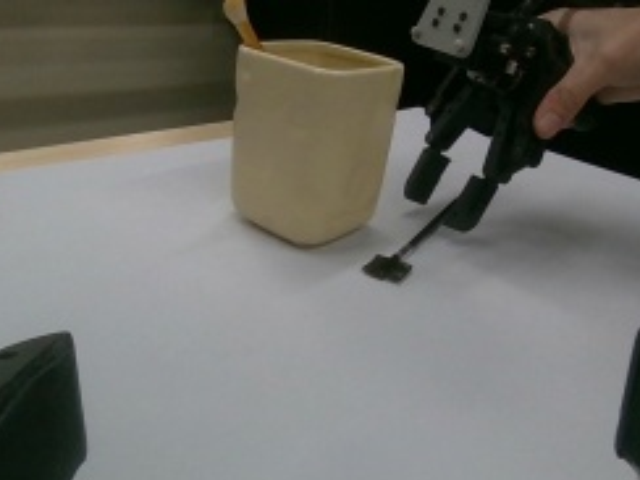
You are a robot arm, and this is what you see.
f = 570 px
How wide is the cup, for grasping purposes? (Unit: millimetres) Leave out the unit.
97
